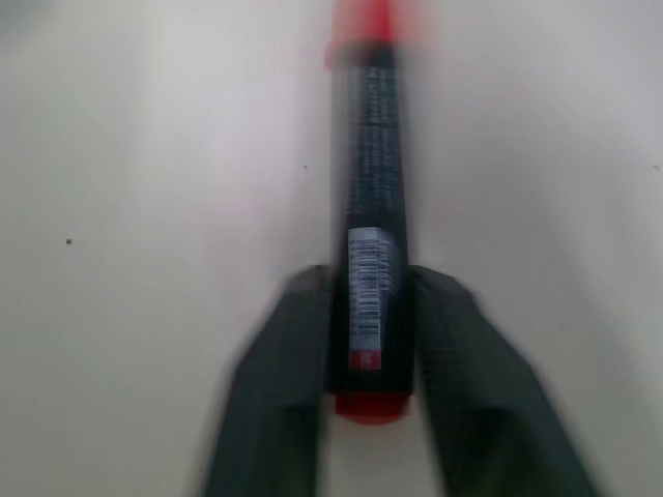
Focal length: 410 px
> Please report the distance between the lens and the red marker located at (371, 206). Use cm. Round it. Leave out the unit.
9
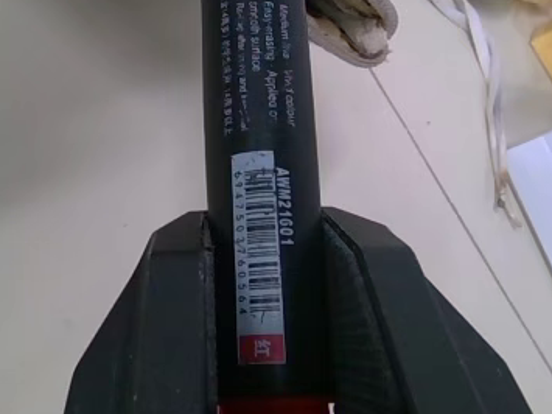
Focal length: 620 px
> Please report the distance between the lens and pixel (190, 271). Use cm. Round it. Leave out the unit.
7
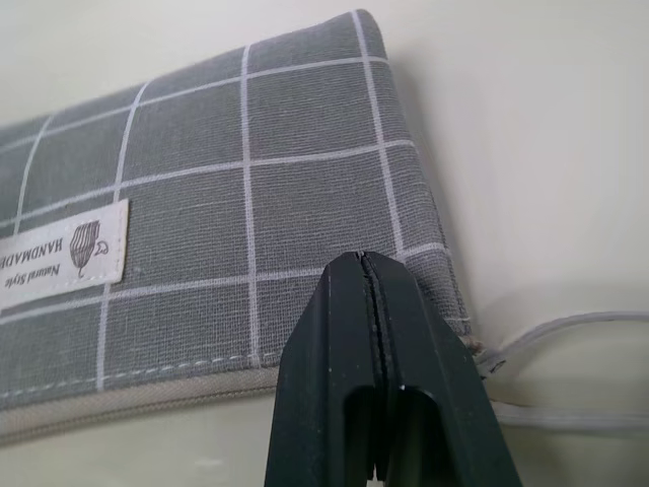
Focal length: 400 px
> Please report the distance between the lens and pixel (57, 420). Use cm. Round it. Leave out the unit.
10
